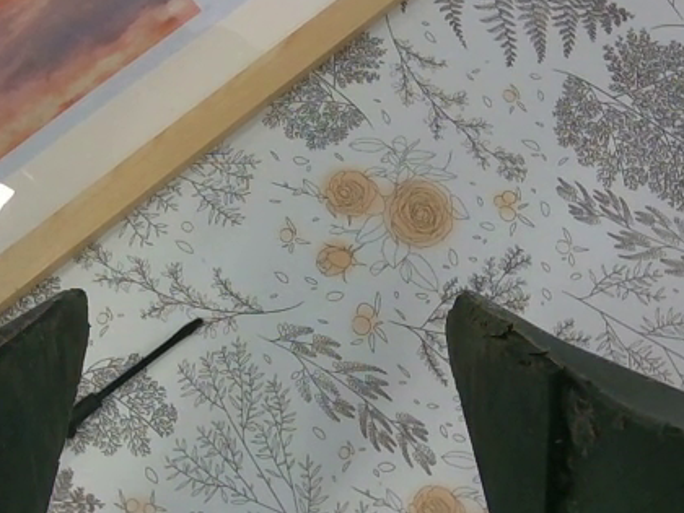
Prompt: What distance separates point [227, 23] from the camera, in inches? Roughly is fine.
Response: 14 in

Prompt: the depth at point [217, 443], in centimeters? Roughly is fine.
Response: 33 cm

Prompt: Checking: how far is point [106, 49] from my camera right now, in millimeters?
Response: 352 mm

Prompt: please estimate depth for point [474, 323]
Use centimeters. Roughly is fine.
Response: 14 cm

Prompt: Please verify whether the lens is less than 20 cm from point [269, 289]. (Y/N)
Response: N

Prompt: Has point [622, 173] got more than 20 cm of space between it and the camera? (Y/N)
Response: Y

